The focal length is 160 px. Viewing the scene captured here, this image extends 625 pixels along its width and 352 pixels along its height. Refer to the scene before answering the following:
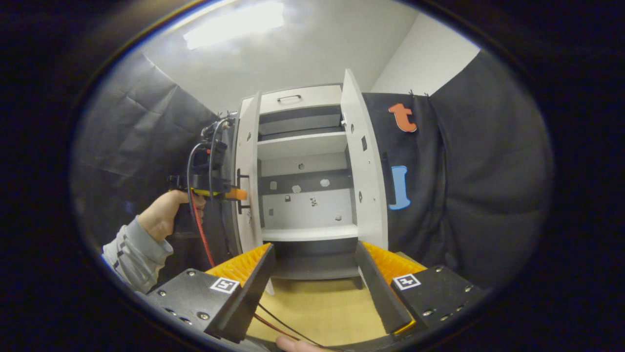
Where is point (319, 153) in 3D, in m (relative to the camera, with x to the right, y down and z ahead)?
(0.034, -0.170, 0.865)

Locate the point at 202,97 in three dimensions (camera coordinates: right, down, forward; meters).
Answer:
(-1.972, -1.674, 1.874)

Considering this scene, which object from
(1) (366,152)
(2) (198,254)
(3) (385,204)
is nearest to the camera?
(3) (385,204)

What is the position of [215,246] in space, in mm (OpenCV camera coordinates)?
(-717, 549, 884)

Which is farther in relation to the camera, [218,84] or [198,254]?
[218,84]

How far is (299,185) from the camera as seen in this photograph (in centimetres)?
88.3

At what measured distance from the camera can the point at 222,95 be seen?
202.7 centimetres

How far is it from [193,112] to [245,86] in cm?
180.3

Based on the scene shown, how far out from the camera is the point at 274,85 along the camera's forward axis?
2128 mm

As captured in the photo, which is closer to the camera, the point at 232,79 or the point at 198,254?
the point at 198,254

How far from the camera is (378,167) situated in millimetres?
305

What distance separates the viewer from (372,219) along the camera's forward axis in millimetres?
346

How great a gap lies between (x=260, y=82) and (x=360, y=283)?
295.0cm

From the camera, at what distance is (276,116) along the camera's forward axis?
682 mm

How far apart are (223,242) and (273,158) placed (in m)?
0.768

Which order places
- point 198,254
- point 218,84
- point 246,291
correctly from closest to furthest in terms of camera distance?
1. point 246,291
2. point 198,254
3. point 218,84

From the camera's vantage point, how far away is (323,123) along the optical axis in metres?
0.813

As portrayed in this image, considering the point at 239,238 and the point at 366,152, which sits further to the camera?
the point at 239,238

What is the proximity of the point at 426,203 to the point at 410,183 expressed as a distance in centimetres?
19.7

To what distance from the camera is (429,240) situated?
81.9cm

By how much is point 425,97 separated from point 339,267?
1518 mm

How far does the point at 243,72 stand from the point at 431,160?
8.657ft

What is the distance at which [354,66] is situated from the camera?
1829mm
